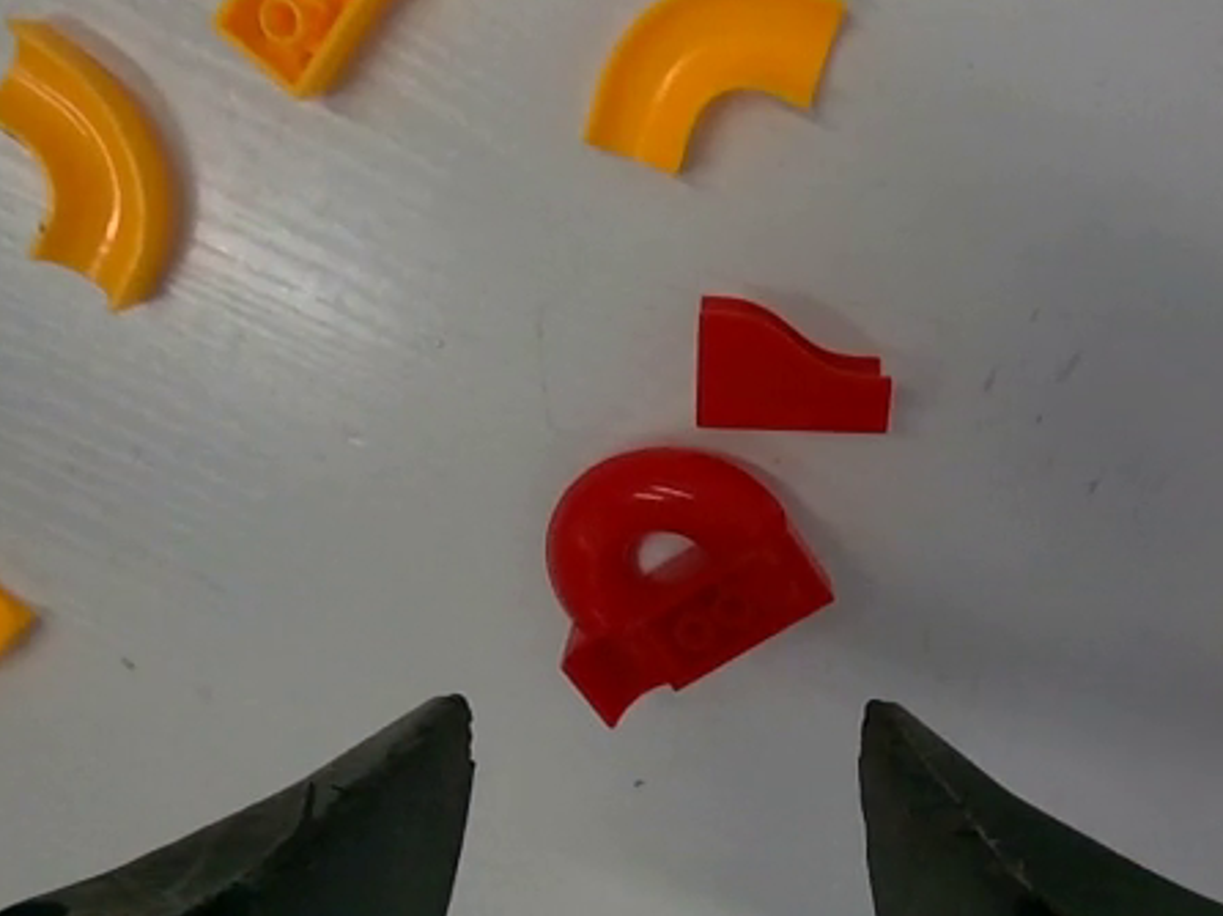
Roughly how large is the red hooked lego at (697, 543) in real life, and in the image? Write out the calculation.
Physical span: about 4.4 cm
Opposite edges: (571, 616), (776, 499)
Apparent span = sqrt((776 - 571)^2 + (616 - 499)^2) = 236 px
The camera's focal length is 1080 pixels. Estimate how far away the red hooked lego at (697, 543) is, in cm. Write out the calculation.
Depth = focal length * physical span / apparent span = 1080 * 4.4 / 236 = 20.1 cm
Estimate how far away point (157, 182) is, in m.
0.173
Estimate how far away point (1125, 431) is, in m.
0.190
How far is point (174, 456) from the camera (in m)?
0.196
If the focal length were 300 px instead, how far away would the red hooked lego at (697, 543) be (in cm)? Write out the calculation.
Depth = focal length * physical span / apparent span = 300 * 4.4 / 236 = 5.6 cm
